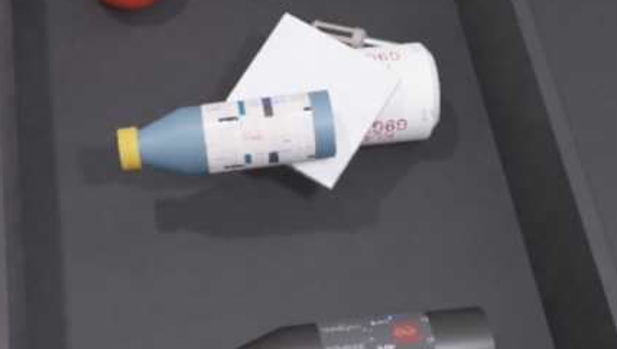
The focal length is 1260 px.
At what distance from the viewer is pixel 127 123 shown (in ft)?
3.314

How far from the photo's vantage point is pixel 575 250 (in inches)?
34.06

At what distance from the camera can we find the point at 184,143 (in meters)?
0.875

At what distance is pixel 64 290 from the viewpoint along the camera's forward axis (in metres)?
0.923

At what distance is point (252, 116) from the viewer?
88.1 centimetres

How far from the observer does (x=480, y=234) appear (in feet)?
3.200

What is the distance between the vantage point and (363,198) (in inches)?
38.82

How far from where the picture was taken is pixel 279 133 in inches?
34.65
